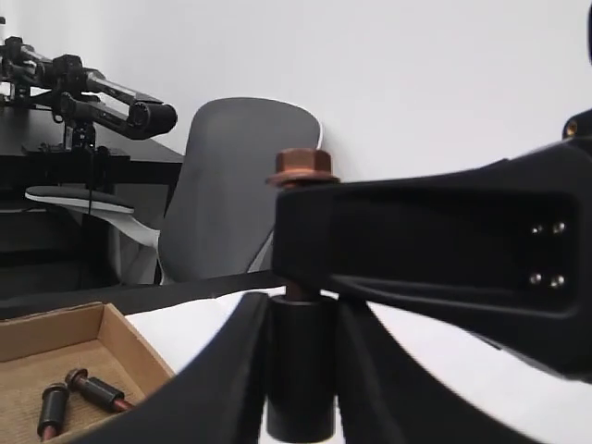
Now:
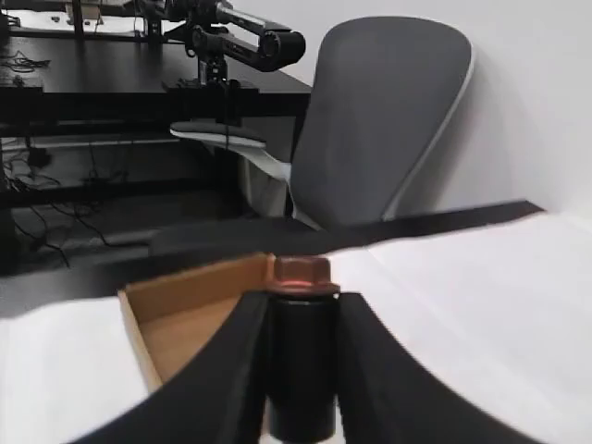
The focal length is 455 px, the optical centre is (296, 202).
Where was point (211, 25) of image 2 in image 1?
[81, 93]
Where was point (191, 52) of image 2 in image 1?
[58, 118]
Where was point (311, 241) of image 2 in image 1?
[160, 295]
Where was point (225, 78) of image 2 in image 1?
[92, 144]
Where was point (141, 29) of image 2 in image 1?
[6, 93]
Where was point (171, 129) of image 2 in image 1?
[26, 192]
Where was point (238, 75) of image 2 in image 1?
[107, 142]
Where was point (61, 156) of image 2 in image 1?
out of view
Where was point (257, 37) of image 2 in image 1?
[128, 107]
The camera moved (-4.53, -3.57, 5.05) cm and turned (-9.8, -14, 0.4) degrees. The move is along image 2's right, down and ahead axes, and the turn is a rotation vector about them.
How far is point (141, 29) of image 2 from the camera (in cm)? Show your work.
Same point in image 1: (6, 93)
Lens distortion: small
Corrected for the turn = (6, 93) rotated by (9.8, 14, -0.4) degrees = (132, 26)
Disparity in x = 132 − 141 = -9 px, too small to triangulate
Estimated depth ≈ 194.0 cm
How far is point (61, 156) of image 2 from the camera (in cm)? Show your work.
Same point in image 1: out of view, so can't triangulate
Estimated depth ≈ 246.0 cm
